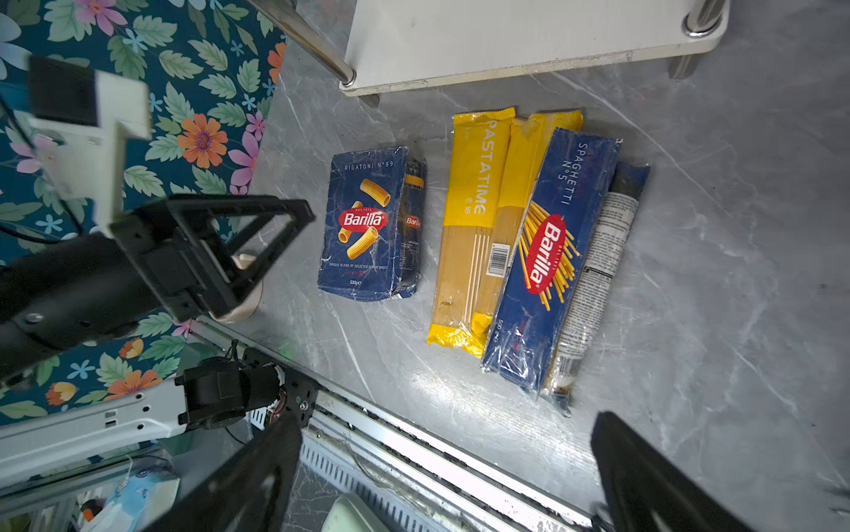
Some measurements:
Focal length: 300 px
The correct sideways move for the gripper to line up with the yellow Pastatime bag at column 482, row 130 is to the right.
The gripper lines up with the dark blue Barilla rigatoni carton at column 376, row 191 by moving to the left.
